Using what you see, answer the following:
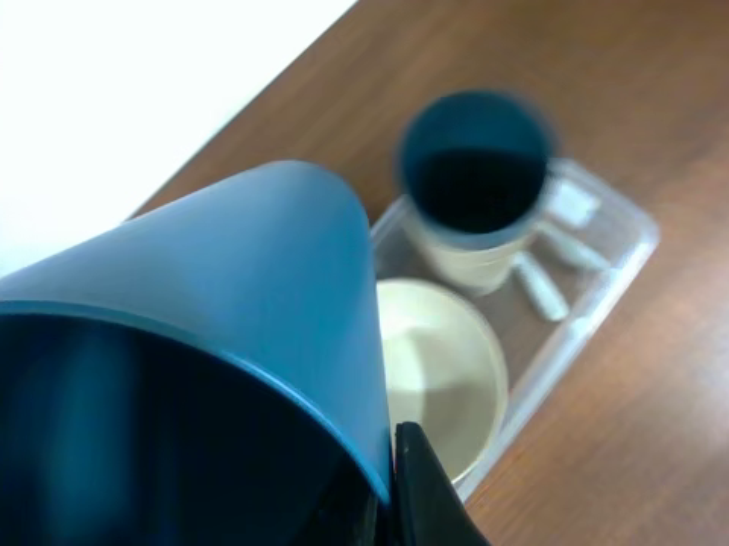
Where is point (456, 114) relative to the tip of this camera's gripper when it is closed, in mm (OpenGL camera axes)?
(53, 133, -211)

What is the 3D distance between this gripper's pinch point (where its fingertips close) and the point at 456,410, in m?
0.352

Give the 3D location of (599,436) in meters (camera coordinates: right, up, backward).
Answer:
(0.210, -0.146, -0.428)

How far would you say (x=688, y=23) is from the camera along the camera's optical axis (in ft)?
1.652

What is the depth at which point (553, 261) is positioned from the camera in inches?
18.56

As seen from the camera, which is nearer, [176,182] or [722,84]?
[722,84]

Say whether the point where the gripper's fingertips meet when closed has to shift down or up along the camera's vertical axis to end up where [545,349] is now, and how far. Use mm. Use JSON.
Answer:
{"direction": "down", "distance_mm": 38}

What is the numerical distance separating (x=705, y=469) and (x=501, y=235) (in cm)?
31.3

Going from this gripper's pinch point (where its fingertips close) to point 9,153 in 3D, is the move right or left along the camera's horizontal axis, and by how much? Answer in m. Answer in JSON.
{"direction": "left", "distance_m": 0.314}

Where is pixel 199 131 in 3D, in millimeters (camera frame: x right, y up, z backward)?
(-190, 164, -581)

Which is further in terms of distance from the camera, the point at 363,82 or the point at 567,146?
the point at 363,82

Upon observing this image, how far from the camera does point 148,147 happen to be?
1.789ft

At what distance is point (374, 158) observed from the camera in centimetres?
54.3

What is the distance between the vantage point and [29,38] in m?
0.394

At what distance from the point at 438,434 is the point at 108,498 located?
0.341 meters

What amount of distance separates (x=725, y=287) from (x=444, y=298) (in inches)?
10.64

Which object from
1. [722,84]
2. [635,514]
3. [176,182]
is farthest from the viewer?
[176,182]

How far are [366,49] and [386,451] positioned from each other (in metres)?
0.581

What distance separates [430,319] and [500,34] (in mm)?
345

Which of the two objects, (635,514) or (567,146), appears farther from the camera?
(567,146)

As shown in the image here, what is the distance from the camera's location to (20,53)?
0.397 metres

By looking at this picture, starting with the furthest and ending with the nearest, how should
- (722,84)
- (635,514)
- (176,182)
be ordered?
1. (176,182)
2. (722,84)
3. (635,514)

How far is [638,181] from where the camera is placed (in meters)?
0.475

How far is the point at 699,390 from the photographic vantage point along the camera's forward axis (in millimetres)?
418

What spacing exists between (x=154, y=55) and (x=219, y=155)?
0.135 m

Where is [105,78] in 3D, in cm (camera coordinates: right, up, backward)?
(-23.4, 17.7, -45.8)

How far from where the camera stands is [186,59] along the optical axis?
0.501 m
